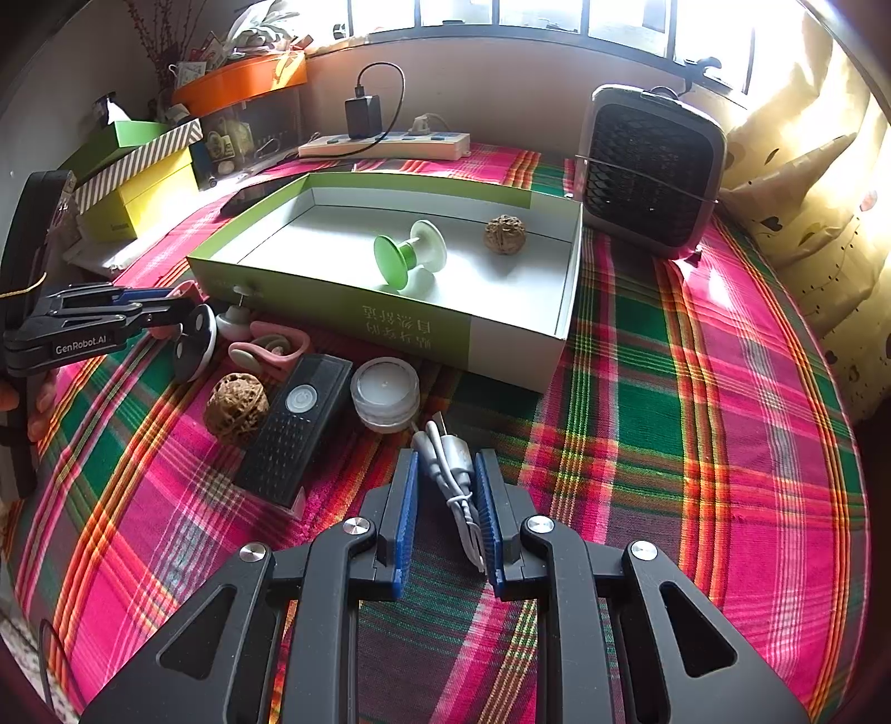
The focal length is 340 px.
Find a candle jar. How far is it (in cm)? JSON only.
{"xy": [385, 392], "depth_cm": 13.1}
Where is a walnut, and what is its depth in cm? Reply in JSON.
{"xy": [237, 409], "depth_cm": 12.0}
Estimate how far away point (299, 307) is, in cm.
16.8
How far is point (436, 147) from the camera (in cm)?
37.0
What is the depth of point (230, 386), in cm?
12.3
